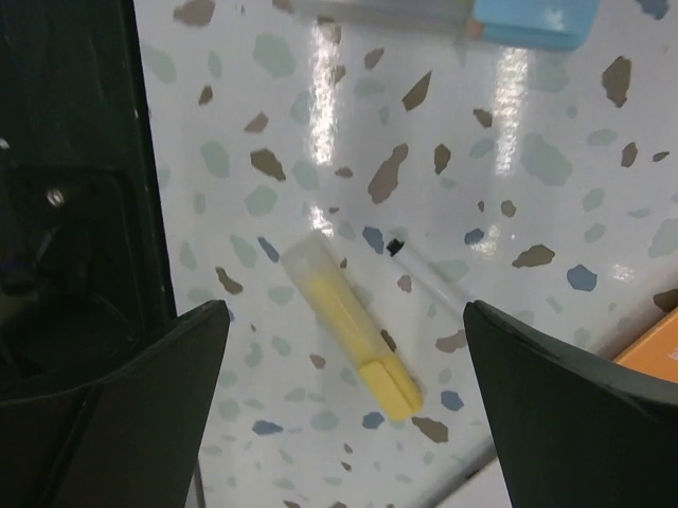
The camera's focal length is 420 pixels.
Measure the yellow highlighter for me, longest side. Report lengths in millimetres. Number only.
115
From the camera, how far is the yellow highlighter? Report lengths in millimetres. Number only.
226
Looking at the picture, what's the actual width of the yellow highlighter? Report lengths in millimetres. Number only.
22
